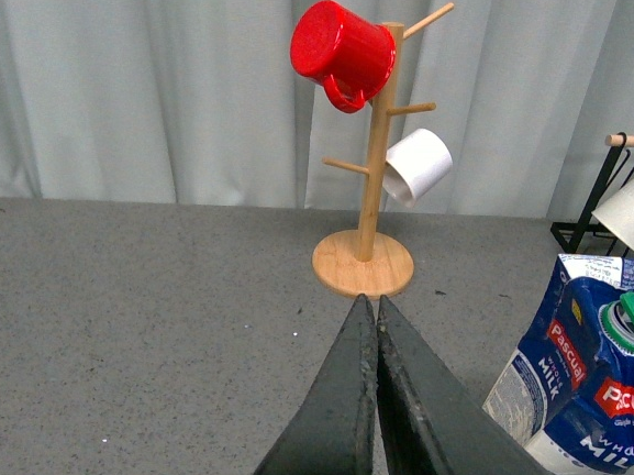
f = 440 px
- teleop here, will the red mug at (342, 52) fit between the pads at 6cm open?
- No.
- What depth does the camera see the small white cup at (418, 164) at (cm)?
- 49.0cm.
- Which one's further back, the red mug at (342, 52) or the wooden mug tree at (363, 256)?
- The wooden mug tree.
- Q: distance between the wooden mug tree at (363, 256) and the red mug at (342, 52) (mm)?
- 270mm.
